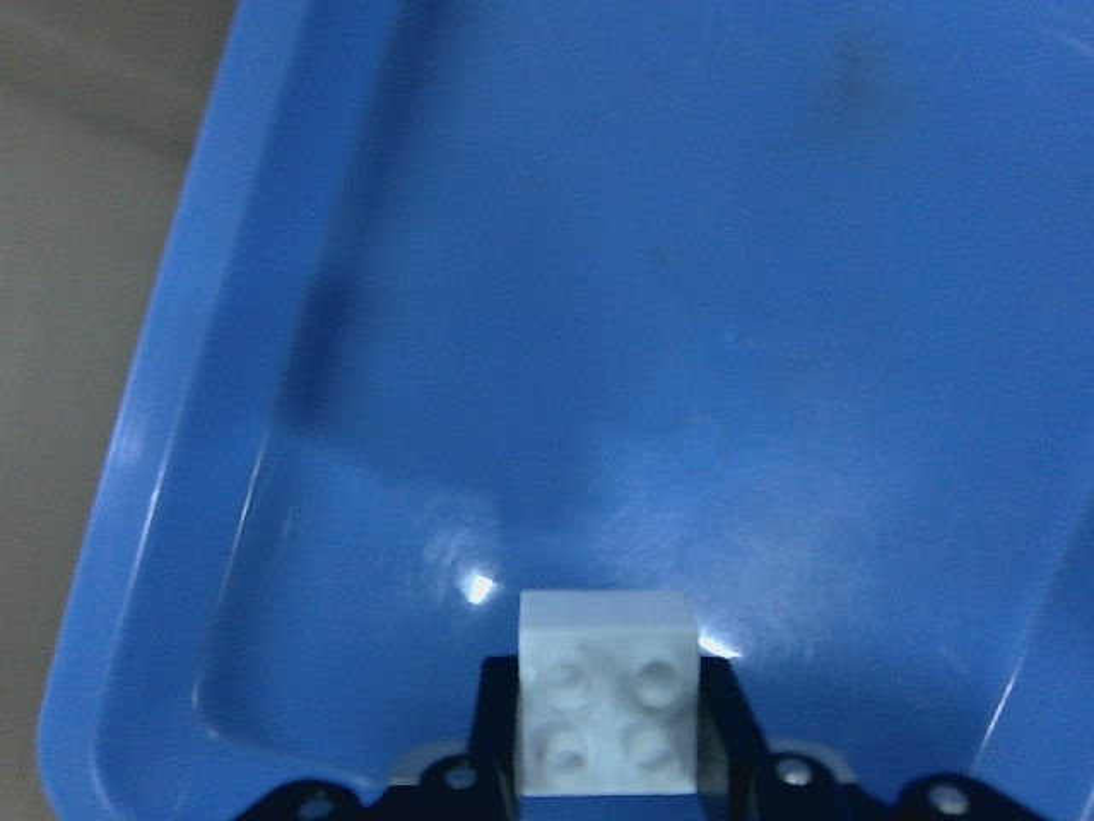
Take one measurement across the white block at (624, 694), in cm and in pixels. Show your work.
Actual span ≈ 3.2 cm
Edge pixels: (517, 693), (697, 695)
Span in the image = √((697 - 517)² + (695 - 693)²) = 180 px
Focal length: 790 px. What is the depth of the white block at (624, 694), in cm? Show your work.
Distance = focal length · actual span / span in the image = 790 · 3.2 / 180 = 14.0 cm
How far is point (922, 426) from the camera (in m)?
0.208
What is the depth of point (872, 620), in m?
0.216
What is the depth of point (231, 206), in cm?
16.5
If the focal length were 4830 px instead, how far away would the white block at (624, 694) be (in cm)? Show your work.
Distance = focal length · actual span / span in the image = 4830 · 3.2 / 180 = 85.9 cm
